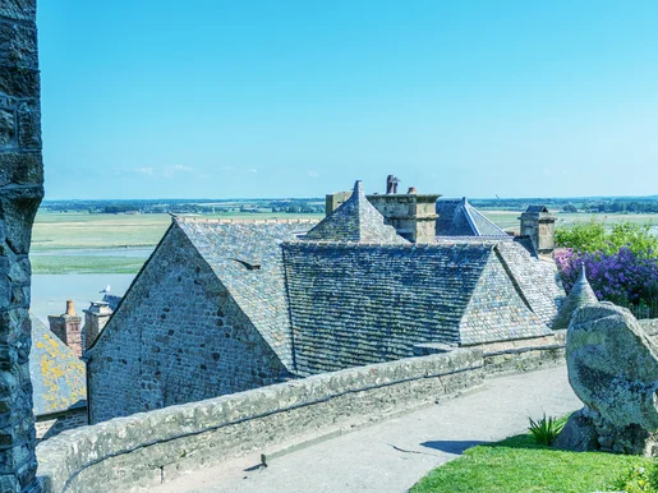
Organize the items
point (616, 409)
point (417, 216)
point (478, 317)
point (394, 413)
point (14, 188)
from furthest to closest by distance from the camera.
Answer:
point (417, 216) → point (478, 317) → point (394, 413) → point (616, 409) → point (14, 188)

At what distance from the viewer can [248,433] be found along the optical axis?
10.8 m

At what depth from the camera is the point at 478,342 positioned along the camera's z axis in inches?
606

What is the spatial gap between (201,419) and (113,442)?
149 cm

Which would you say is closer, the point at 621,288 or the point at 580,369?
the point at 580,369

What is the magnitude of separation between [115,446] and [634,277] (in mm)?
22005

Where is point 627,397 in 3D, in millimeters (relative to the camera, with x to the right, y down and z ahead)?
(4009, 2030, 9420)

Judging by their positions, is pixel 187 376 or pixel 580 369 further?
pixel 187 376

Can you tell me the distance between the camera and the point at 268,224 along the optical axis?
2124cm

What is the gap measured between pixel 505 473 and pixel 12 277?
22.2 feet

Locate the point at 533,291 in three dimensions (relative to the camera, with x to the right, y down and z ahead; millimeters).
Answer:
(6217, 1379, 21378)

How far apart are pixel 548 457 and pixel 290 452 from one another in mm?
3906

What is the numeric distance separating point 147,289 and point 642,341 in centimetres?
1227

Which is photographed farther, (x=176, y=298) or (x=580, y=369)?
(x=176, y=298)

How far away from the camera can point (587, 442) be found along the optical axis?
1004 cm

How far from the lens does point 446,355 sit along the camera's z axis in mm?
14263

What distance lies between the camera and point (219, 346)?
53.2 ft

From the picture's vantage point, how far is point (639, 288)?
26027 mm

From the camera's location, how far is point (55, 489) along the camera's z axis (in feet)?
23.0

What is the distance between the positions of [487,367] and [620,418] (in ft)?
20.8

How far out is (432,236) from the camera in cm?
2615

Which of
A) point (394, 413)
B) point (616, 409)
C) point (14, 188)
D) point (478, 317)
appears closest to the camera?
point (14, 188)

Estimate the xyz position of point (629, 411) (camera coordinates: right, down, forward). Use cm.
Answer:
(403, 222, 942)
